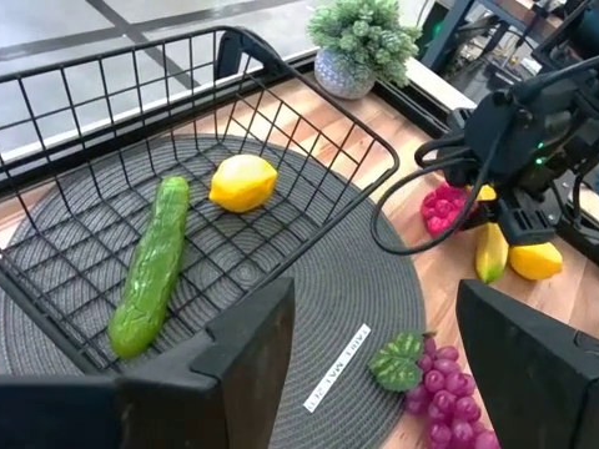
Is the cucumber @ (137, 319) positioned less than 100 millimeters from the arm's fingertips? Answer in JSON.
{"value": false}
